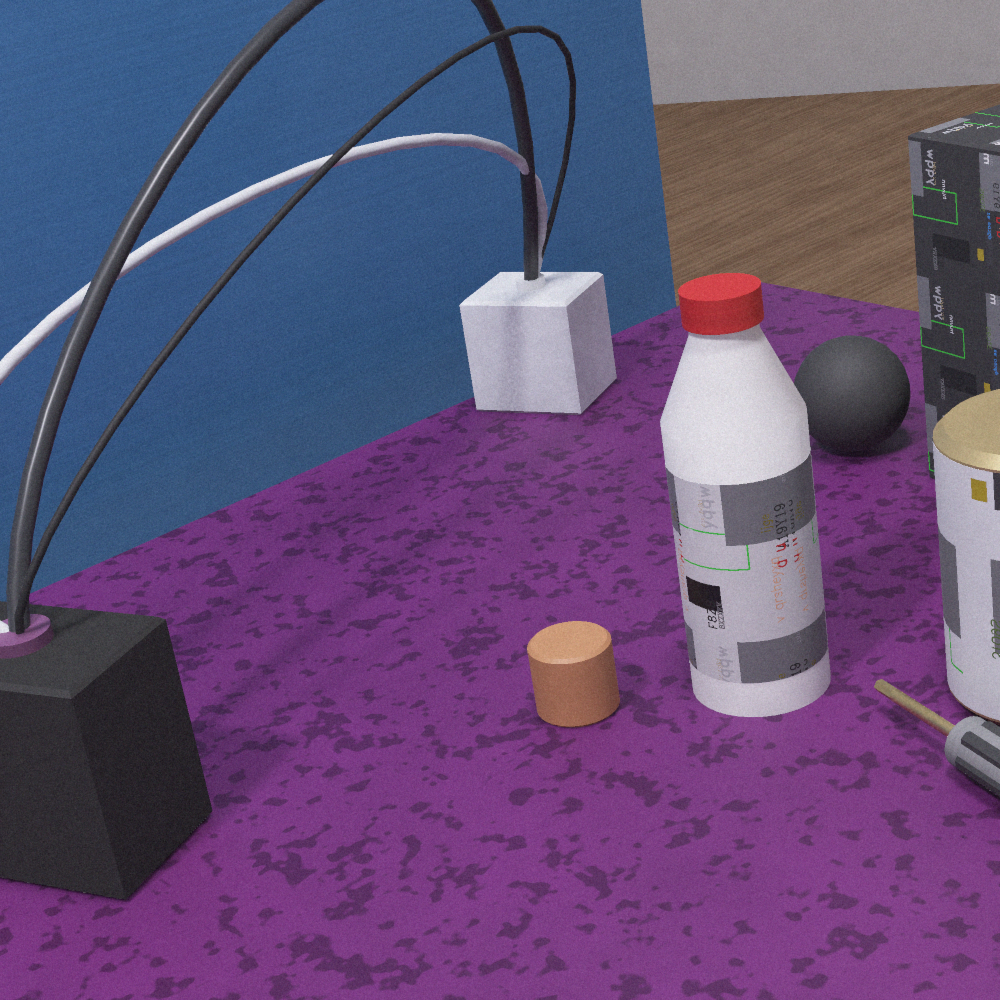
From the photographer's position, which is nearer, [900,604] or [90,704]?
[90,704]

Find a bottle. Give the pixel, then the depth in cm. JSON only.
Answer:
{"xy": [743, 509], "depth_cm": 71.4}

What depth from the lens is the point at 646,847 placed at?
2.238ft

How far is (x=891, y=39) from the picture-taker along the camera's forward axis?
4.131 m

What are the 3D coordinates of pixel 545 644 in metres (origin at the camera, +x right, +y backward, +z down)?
(0.018, -0.763, 0.056)

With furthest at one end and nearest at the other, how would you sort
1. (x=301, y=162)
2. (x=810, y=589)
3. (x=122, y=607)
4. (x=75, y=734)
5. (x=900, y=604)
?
(x=301, y=162), (x=122, y=607), (x=900, y=604), (x=810, y=589), (x=75, y=734)

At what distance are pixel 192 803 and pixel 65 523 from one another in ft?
1.144

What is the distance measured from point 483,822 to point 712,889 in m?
0.097

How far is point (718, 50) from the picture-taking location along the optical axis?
4272 millimetres

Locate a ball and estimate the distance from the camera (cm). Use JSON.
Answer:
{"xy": [853, 392], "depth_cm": 92.9}

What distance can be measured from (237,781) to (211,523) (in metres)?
0.260

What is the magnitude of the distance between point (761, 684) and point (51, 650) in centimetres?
26.4

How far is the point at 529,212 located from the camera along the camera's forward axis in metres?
1.033

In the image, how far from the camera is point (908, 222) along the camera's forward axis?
130.68 inches

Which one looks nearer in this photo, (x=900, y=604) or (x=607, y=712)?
(x=607, y=712)

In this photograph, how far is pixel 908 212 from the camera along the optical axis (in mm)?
3371

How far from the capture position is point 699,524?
0.724m

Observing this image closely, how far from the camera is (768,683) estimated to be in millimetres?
744

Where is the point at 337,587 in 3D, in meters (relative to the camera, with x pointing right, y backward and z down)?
(-0.076, -0.909, 0.041)
